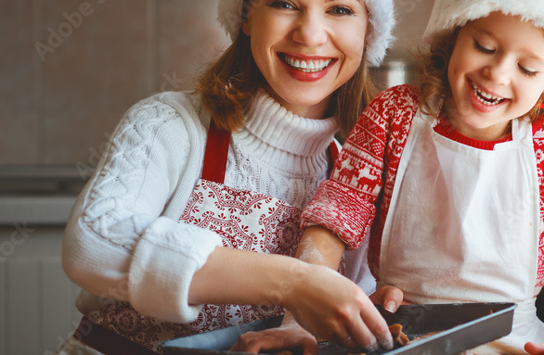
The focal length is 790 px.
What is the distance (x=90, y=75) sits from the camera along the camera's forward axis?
2798 mm

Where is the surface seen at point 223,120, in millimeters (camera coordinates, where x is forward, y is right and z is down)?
(1357, -82, -96)

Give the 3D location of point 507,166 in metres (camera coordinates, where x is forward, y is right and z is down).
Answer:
(1.20, 0.36, -0.02)

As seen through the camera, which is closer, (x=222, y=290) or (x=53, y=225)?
(x=222, y=290)

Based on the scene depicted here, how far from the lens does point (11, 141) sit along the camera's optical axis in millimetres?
2810

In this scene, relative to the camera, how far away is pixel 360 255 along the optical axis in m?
1.38

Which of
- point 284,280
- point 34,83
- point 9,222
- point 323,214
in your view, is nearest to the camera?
point 284,280

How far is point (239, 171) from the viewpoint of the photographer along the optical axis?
53.5 inches

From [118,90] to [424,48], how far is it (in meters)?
1.67

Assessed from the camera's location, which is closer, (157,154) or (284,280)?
(284,280)

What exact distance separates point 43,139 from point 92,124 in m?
0.17

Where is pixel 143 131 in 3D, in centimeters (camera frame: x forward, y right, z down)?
(129, -21, -7)

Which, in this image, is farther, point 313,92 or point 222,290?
point 313,92

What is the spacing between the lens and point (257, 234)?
4.28 feet

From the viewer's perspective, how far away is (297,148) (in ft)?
4.55

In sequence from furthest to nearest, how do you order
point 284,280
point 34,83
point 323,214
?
point 34,83, point 323,214, point 284,280

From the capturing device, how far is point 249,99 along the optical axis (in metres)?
1.39

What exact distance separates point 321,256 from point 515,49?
42 cm

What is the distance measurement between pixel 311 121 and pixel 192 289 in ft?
1.52

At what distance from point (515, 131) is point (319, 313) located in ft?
1.57

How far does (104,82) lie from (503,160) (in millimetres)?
1881

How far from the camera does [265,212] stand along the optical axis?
4.33 feet

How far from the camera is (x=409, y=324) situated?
3.51 feet
